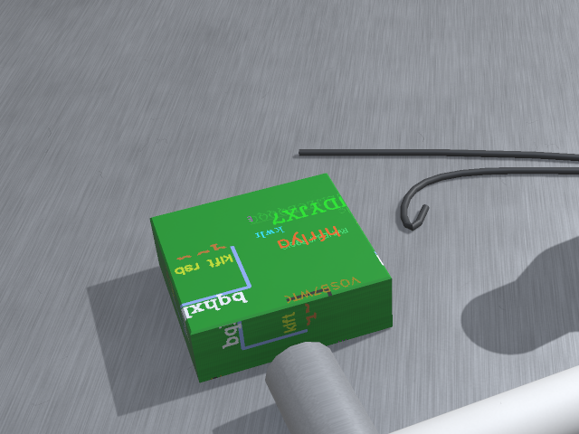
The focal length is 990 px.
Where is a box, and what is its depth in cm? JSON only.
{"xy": [270, 275], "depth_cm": 38.3}
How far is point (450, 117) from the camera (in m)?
0.506
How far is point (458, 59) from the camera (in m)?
0.551
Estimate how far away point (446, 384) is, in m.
0.370
